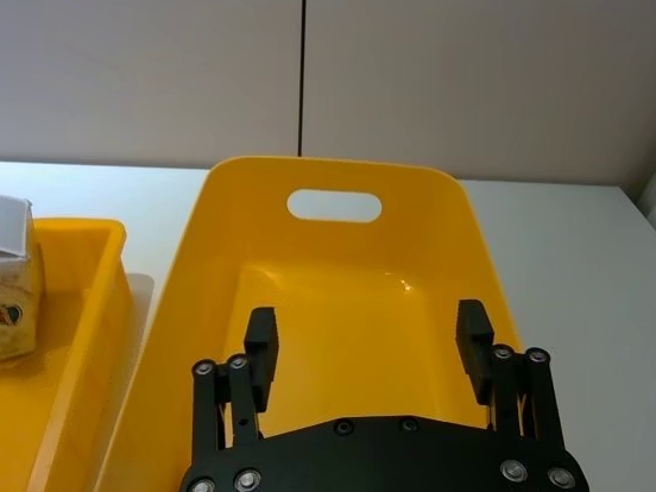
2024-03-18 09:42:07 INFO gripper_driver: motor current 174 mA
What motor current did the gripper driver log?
The gripper driver logged a motor current of 174 mA.
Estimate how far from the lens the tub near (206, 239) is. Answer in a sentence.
From where the picture was taken, the tub near (206, 239) is about 34.1 centimeters away.
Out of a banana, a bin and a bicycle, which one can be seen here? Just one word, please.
Bin
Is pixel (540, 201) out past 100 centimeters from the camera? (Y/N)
N.
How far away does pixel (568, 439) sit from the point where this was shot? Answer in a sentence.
The camera's distance to pixel (568, 439) comes out to 34.5 centimeters.
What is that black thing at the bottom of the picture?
It's a robot gripper with two jaws.
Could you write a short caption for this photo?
A black gripper hovers over an empty yellow bin on a white table.
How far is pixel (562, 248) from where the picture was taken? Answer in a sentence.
From the viewpoint of this photo, pixel (562, 248) is 50.3 centimeters away.
